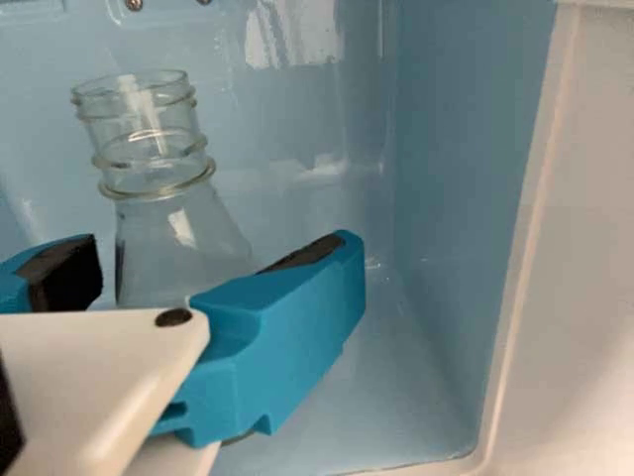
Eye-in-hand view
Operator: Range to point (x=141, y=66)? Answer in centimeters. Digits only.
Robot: 18.3
